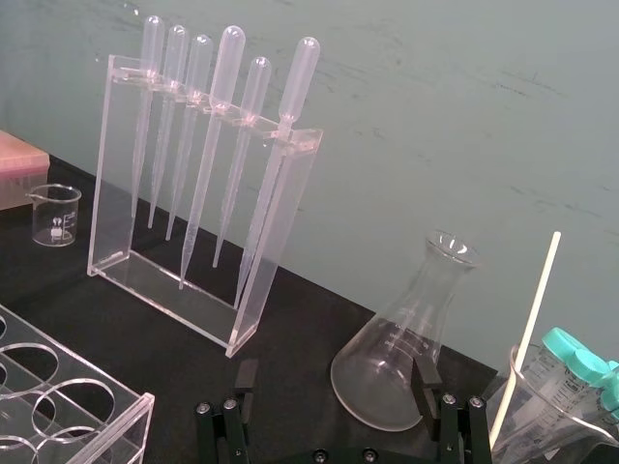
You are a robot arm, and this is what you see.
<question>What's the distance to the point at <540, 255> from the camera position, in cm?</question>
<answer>58.4 cm</answer>
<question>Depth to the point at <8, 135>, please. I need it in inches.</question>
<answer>16.0 in</answer>
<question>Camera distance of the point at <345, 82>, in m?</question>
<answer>0.615 m</answer>
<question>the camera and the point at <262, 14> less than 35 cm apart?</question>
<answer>no</answer>
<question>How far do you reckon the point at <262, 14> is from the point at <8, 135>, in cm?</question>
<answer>42.0 cm</answer>
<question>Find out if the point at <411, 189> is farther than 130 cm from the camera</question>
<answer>no</answer>
